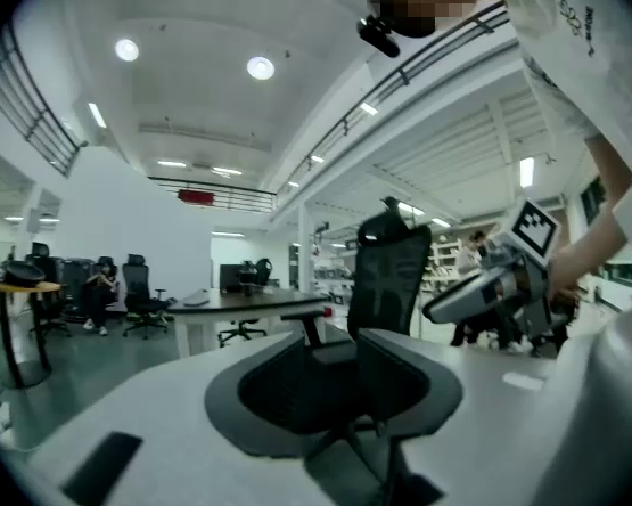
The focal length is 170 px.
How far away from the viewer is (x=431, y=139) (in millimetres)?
1778

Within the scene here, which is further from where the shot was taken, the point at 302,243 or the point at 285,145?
the point at 285,145

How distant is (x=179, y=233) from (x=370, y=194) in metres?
4.06

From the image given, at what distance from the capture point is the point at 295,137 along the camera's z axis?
171.68 inches

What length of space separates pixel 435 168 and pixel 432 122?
1.36m

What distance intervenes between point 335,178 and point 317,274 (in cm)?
165.3

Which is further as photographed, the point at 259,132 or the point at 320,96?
the point at 259,132

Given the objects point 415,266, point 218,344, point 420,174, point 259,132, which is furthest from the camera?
point 259,132

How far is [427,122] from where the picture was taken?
4.306 feet

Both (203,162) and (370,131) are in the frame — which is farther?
(203,162)

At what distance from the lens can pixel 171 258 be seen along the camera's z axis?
2805mm

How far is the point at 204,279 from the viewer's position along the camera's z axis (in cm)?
314.7

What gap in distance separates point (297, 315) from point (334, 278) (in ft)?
6.05

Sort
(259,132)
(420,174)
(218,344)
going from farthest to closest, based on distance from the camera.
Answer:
(259,132) → (420,174) → (218,344)

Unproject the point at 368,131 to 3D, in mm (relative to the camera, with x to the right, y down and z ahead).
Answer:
(643, -1529, 1828)

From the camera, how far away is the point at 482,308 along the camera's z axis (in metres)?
0.13

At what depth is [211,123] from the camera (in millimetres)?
4348

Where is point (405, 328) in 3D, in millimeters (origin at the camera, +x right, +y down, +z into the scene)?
(315, 271, 536)

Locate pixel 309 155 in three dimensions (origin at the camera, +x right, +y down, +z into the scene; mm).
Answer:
(-176, -2246, 3643)

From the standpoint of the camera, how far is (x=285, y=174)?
21.091 feet

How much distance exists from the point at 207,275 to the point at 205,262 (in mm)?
257

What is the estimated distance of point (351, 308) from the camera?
0.89 m

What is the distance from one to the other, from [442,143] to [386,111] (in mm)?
988
